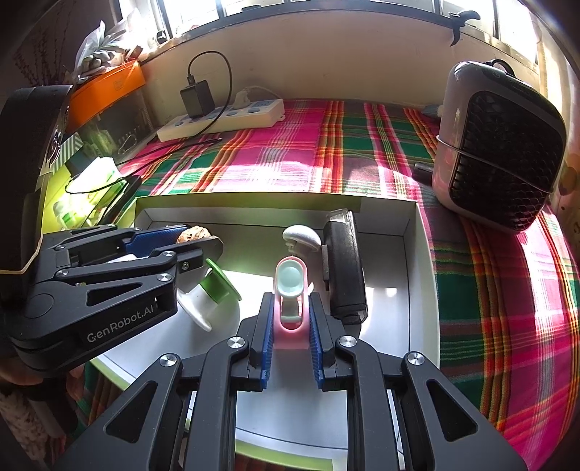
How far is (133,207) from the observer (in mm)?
179

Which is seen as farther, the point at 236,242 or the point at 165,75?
the point at 165,75

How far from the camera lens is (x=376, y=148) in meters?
0.237

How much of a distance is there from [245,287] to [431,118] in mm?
407

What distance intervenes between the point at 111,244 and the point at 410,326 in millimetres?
202

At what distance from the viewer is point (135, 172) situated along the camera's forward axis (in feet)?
0.991

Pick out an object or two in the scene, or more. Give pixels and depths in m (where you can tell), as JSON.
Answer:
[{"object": "white mushroom-shaped hook", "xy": [301, 236], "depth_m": 0.135}, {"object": "green-and-white suction hook", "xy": [210, 290], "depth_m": 0.119}, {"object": "small heater", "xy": [500, 145]}, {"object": "walnut", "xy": [192, 234], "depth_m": 0.152}]

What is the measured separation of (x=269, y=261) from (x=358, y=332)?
0.076m

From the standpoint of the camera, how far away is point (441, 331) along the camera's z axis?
0.106 meters

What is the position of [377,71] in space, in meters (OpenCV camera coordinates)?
(0.165, -0.316, 0.297)

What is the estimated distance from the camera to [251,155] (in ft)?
0.832

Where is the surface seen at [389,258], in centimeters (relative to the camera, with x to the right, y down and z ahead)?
(6.9, 1.1, 14.2)

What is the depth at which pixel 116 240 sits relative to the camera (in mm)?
122

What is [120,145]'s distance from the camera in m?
0.376

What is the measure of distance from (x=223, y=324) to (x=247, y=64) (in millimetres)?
465

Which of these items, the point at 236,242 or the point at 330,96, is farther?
the point at 330,96

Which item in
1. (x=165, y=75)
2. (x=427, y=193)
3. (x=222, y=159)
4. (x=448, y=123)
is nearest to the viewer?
(x=448, y=123)

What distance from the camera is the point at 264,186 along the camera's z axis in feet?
0.692
